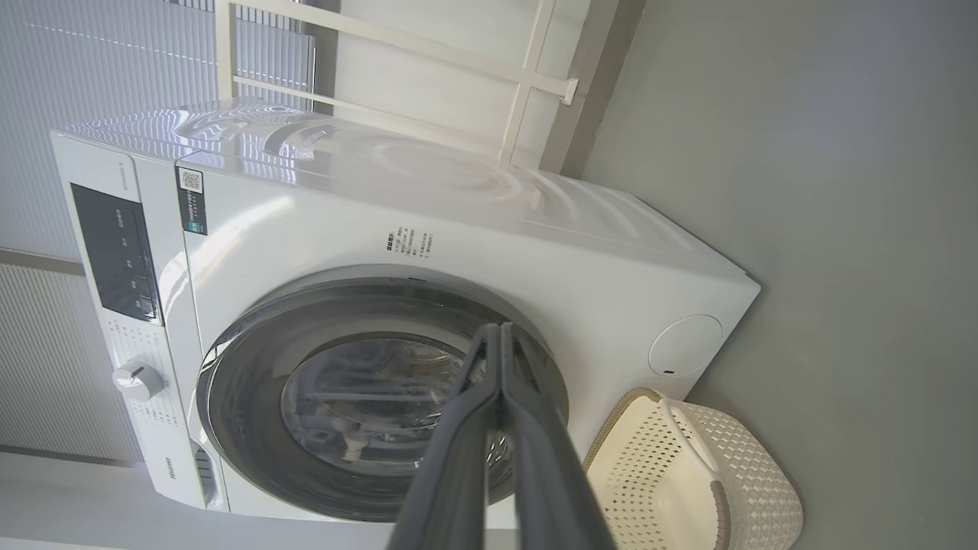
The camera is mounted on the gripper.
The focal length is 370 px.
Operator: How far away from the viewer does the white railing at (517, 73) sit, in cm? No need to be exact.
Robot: Around 107 cm.
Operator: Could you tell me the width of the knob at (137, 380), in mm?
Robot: Around 43 mm.
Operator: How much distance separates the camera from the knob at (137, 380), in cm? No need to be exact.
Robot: Around 41 cm.
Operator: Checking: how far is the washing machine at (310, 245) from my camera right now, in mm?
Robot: Around 388 mm.
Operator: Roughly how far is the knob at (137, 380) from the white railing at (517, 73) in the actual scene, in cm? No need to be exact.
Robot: Around 107 cm.
